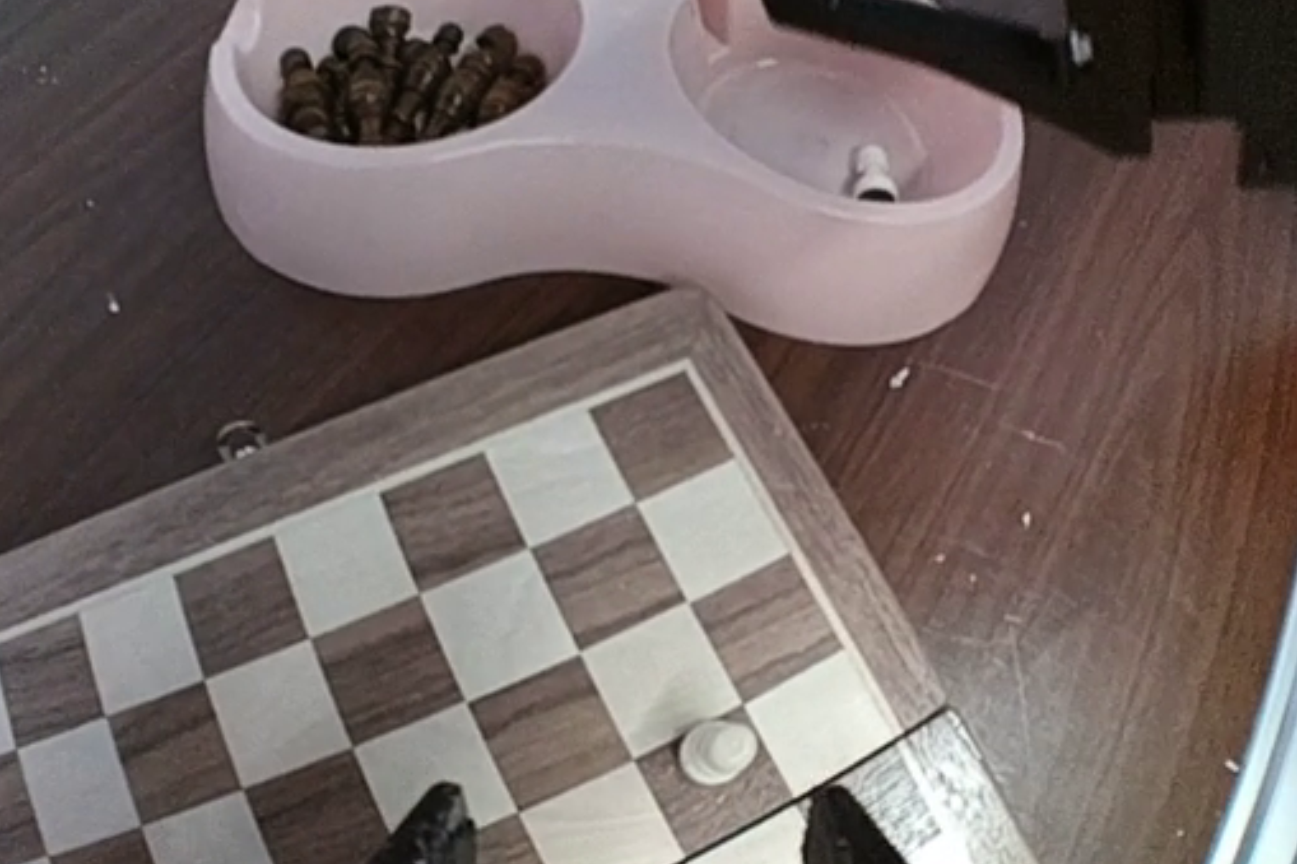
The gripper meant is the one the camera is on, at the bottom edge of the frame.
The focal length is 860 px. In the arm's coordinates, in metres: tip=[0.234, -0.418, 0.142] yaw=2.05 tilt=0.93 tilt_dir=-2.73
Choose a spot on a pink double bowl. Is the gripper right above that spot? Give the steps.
Pink double bowl: at (686, 146)
Spot straight below the gripper: (599, 822)
Offset right in the picture ≈ 0.021 m
Offset up in the picture ≈ 0.184 m
Picture right, in the arm's axes = (cos(yaw), sin(yaw)) = (cos(2.05), sin(2.05)) = (-0.461, 0.887)
Picture up, in the arm's axes = (-sin(yaw), cos(yaw)) = (-0.887, -0.461)
Move = offset right * picture right + offset up * picture up = 0.021 * (-0.461, 0.887) + 0.184 * (-0.887, -0.461) = (-0.173, -0.066) m
Target = tip + move = (0.234, -0.418) + (-0.173, -0.066) = (0.061, -0.484) m
Distance to move = sqrt((-0.173)^2 + (-0.066)^2) = 0.185 m
Lined up (within 0.02 m)? 0.185 >= 0.02, so no
